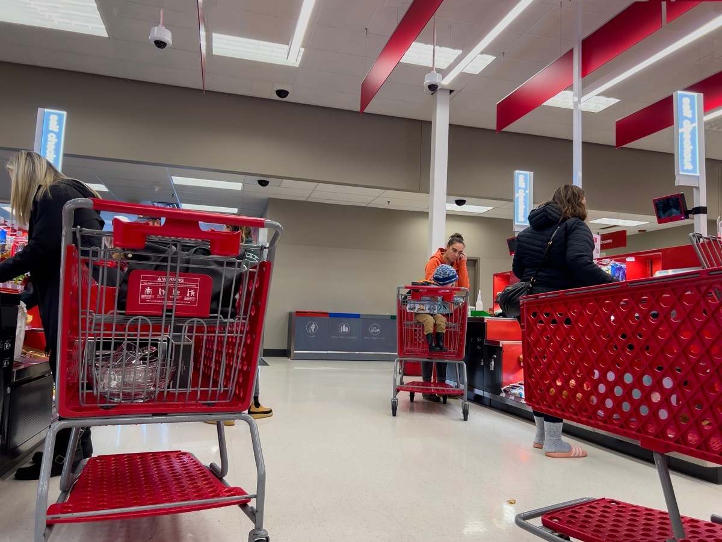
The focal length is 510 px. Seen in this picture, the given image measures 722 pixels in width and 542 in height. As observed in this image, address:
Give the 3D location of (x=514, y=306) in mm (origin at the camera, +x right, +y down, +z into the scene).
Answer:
(832, 190, 2740)

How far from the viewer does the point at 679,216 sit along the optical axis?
15.6 feet

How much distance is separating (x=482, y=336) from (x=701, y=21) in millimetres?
3409

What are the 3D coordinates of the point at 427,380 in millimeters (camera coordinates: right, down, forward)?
(631, 1036, 4805)

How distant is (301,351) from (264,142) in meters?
4.16

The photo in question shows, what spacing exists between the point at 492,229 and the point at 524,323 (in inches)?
411

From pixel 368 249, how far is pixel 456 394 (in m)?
7.21

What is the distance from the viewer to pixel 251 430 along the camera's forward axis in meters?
1.45

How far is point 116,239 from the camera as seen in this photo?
1.26m

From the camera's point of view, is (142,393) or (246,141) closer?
(142,393)

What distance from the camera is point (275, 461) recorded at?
8.60 feet

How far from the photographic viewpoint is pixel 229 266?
164 centimetres

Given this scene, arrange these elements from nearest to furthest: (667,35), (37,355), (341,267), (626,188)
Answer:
(37,355) → (667,35) → (626,188) → (341,267)

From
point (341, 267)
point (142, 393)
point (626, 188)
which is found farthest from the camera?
point (341, 267)

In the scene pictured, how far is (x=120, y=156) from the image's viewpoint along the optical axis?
6.77 metres

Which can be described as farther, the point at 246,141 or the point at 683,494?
the point at 246,141

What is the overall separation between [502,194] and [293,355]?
15.7 ft

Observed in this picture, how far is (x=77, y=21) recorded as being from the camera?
557 cm

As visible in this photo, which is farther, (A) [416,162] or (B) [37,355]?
(A) [416,162]

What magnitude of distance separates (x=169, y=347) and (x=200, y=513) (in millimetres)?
840

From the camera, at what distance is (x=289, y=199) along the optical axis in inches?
414

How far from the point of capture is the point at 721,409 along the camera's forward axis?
1.05m

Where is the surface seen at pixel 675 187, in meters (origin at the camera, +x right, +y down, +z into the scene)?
(5.73, -1.52, 9.23)
